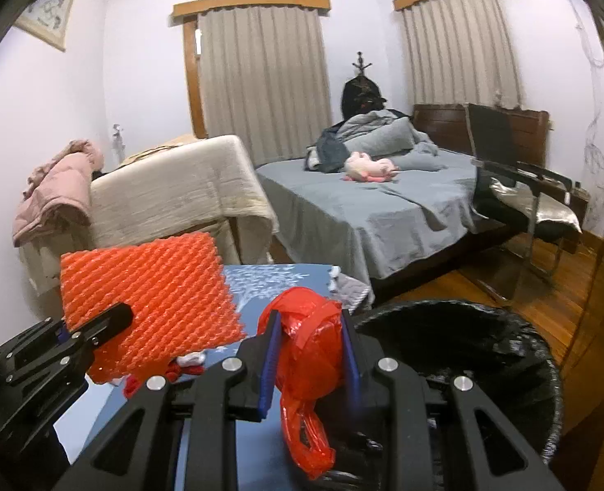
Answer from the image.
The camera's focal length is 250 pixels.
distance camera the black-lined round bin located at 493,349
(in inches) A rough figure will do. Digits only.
10
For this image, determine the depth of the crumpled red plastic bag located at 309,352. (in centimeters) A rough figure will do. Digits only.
10
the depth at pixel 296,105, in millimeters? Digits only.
2568
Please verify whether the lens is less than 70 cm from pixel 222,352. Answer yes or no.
yes
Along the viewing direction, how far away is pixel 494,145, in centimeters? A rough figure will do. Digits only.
95
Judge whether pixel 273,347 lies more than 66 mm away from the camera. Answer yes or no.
yes
